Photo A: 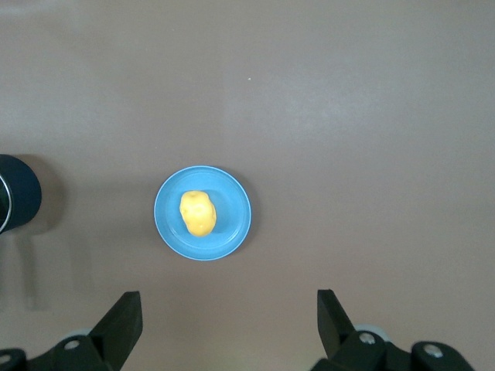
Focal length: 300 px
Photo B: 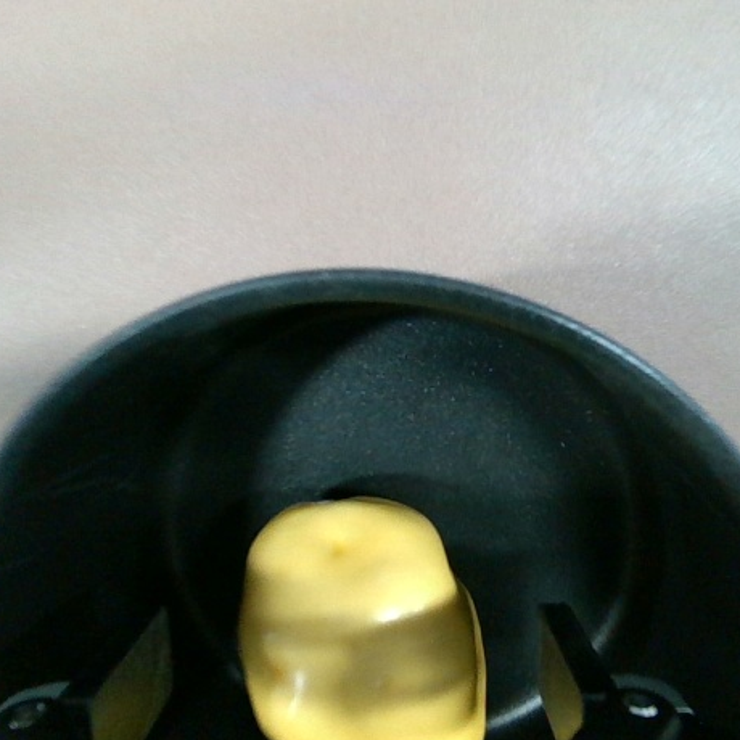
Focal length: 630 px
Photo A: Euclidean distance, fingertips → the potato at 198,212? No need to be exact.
0.41 metres
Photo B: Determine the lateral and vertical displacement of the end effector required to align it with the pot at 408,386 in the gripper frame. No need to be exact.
Right by 0.01 metres, up by 0.06 metres
